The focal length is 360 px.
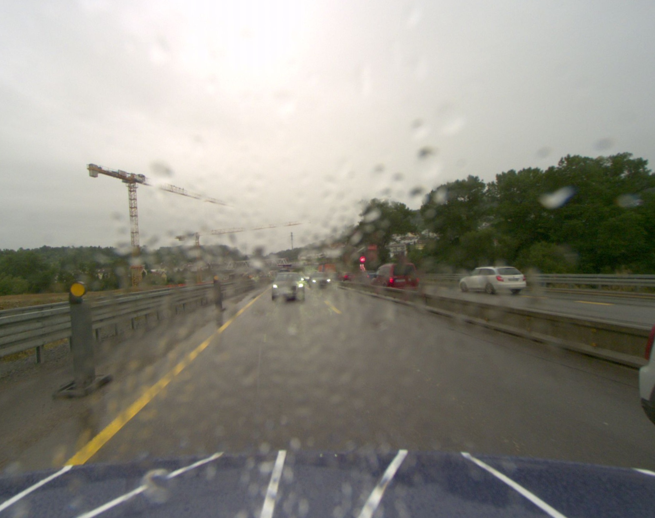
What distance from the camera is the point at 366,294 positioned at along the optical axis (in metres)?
21.9

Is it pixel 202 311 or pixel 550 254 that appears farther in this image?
pixel 550 254

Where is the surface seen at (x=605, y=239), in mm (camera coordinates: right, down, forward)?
(53347, -3445, 78033)

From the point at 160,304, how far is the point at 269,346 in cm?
605

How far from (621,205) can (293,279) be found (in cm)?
8266

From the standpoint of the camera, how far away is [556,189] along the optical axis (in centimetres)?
8551

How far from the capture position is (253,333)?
9349 millimetres

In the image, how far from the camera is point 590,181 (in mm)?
79675

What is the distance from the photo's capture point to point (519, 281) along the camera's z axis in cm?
1910

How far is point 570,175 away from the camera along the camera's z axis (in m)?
80.7

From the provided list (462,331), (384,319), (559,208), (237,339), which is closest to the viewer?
(237,339)

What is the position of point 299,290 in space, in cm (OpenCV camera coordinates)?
(-171, 180, 1954)

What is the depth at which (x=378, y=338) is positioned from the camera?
28.2 feet

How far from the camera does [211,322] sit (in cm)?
1176

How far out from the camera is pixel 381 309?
46.2 feet

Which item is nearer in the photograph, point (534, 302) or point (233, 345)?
point (233, 345)

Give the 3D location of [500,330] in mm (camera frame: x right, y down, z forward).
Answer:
(3792, 1633, 8568)

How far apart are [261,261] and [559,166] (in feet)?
230

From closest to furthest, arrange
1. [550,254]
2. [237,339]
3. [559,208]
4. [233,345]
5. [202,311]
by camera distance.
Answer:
[233,345]
[237,339]
[202,311]
[550,254]
[559,208]

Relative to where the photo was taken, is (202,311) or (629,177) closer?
(202,311)

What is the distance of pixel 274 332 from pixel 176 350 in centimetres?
265

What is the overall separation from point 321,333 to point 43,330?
20.0 ft

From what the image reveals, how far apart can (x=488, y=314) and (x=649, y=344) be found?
6.32m
